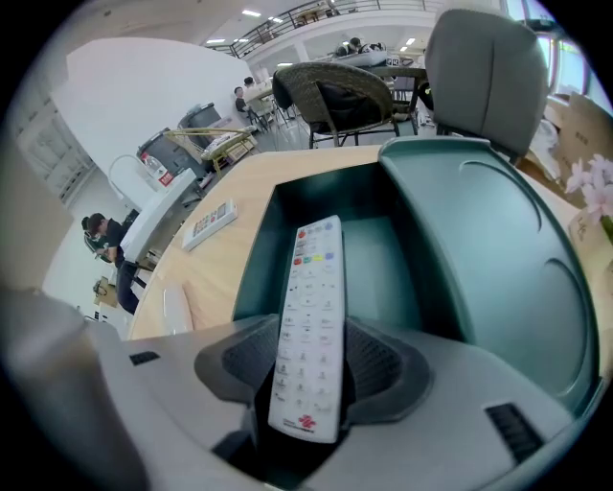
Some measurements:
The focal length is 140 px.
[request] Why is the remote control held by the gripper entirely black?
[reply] The remote control held by the gripper is white, not black.
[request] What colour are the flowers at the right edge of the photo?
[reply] Pale pink
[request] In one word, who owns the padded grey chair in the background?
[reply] Unknown
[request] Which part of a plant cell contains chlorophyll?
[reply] The chloroplast
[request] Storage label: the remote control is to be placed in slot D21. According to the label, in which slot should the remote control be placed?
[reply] Slot D21
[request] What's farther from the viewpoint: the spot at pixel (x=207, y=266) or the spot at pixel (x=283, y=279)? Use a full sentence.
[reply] Of the spot at pixel (x=207, y=266) and the spot at pixel (x=283, y=279), the one farther from the camera is the spot at pixel (x=207, y=266).
